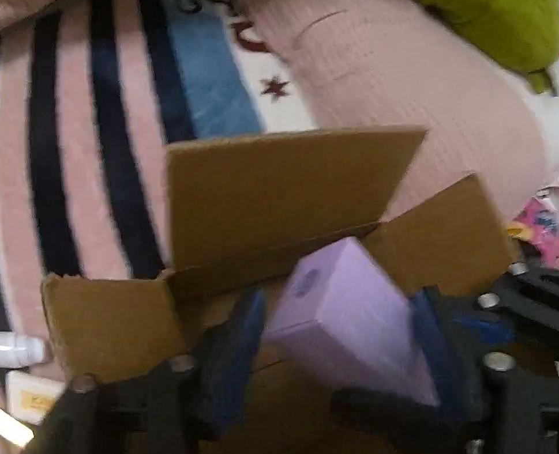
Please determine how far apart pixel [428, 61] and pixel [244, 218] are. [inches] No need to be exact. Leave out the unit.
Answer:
13
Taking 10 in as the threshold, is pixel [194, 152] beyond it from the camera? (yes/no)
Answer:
No
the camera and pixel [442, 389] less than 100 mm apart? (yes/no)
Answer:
Yes
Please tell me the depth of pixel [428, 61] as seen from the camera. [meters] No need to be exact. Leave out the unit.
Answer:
0.36
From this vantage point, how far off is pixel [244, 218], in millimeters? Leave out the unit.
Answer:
151
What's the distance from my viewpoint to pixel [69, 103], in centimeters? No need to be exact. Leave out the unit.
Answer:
27
